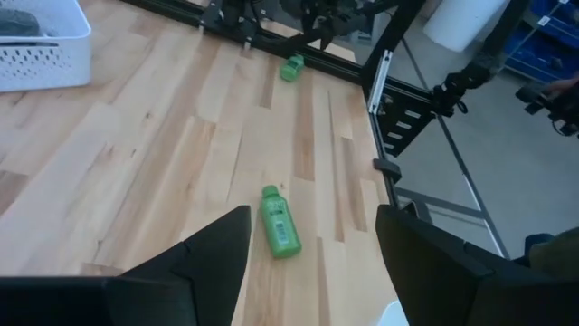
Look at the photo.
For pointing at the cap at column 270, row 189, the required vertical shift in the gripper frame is down.
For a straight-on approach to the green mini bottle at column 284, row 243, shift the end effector 2.0 cm to the left and 16.1 cm down.
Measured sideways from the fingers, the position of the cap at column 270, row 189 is 4.2 cm to the left.
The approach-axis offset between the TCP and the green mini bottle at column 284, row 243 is 21.7 cm.
